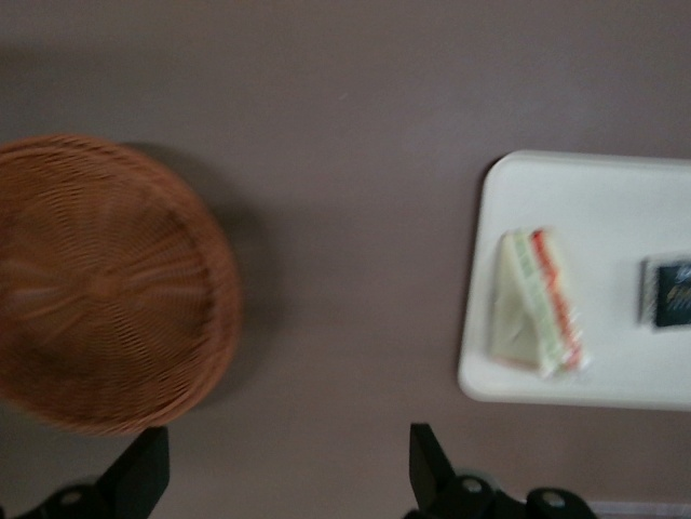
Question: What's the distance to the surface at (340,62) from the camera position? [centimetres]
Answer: Its depth is about 39.7 cm.

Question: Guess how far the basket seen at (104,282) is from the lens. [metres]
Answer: Somewhere near 0.431 m.

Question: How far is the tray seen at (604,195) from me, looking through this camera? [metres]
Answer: It's about 0.422 m away.

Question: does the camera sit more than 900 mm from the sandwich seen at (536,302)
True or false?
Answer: False

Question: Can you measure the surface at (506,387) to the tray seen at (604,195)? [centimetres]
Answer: Roughly 22.9 cm in a straight line.

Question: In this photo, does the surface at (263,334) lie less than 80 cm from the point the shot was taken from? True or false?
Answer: True

